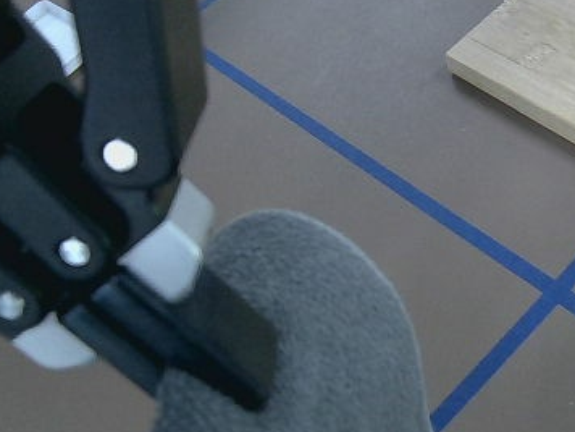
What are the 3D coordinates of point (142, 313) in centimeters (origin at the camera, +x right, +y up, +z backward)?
(-2.6, -1.8, -13.8)

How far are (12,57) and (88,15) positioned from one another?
0.030 metres

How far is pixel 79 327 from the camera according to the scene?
14.0 cm

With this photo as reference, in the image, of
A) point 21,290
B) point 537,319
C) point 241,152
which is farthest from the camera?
point 241,152

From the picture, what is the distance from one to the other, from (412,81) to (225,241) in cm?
35.8

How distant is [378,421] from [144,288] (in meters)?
0.067

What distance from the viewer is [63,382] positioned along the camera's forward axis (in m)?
0.471

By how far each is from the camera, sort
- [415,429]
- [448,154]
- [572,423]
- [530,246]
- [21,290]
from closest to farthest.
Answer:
[21,290], [415,429], [572,423], [530,246], [448,154]

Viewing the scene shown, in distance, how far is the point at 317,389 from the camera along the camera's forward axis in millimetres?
159

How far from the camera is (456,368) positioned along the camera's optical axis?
1.256 ft

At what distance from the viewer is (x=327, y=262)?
18.0cm

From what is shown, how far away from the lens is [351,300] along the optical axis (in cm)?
17.8

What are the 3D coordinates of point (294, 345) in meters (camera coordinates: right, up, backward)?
(0.002, -0.028, -0.162)

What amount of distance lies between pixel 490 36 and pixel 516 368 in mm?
231

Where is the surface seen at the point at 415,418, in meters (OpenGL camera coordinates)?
(0.032, -0.050, -0.183)

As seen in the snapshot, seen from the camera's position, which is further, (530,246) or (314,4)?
(314,4)

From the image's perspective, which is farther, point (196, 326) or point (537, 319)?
point (537, 319)

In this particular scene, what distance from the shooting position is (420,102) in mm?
497

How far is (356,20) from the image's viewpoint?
1.861ft

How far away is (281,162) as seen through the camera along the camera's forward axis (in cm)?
51.1

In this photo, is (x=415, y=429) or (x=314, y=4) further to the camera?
(x=314, y=4)

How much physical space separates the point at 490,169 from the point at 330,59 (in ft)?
0.545

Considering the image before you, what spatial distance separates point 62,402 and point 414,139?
27.1 centimetres
